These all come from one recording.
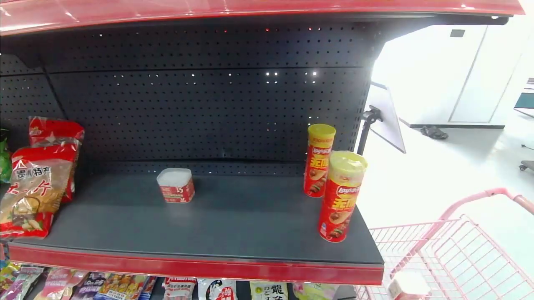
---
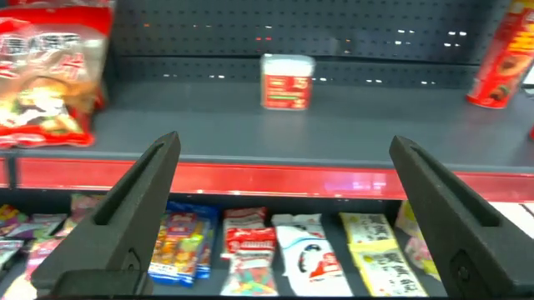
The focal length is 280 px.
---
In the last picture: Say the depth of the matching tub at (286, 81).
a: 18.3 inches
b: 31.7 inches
a
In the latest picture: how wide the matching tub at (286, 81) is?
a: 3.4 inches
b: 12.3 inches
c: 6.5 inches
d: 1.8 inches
a
